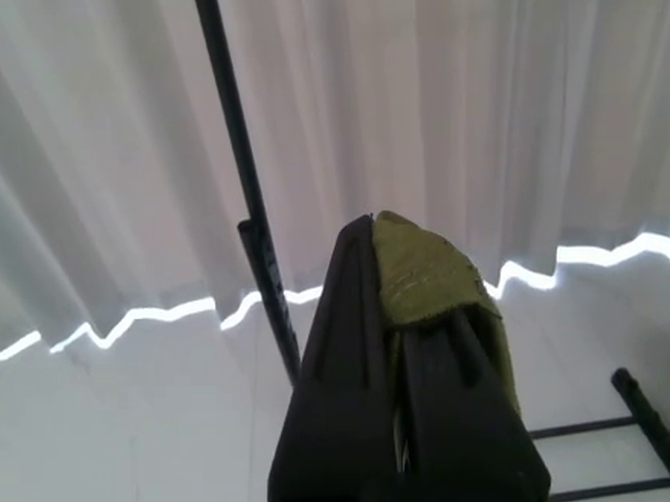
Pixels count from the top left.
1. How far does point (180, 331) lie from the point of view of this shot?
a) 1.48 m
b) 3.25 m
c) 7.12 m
a)
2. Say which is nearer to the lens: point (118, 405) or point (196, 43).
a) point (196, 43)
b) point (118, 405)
a)
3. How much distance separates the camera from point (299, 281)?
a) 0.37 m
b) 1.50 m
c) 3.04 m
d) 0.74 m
b)
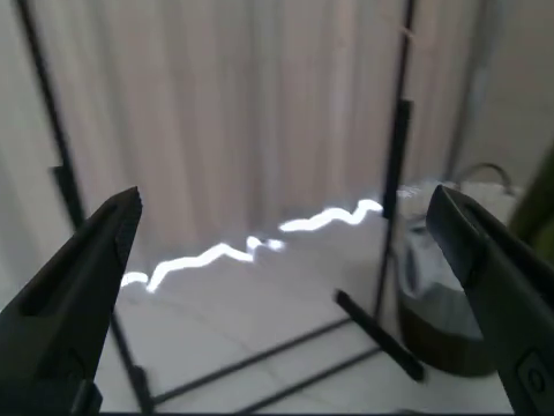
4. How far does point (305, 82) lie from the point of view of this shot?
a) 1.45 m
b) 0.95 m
a)
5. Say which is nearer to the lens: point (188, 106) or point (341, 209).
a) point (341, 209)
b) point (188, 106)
b)
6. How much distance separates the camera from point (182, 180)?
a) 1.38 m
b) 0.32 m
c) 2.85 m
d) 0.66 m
a)
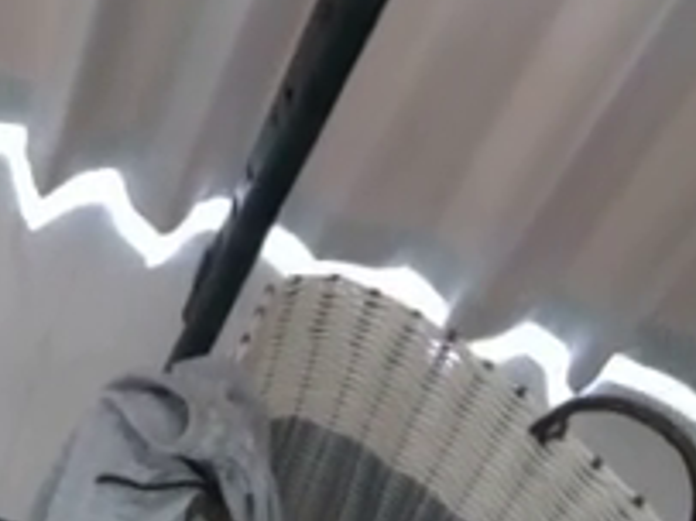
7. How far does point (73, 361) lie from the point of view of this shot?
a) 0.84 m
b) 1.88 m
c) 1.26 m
c)
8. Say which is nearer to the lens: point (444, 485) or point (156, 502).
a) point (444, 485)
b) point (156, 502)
b)
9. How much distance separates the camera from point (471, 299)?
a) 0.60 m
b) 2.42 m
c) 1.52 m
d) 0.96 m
c)
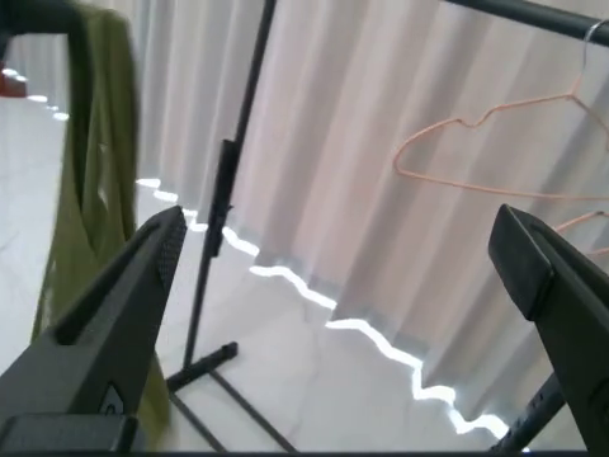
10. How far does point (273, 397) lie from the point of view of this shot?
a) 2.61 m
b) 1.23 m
b)
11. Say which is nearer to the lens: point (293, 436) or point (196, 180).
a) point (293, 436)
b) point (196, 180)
a)
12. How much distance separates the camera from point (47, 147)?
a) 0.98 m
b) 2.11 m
b)
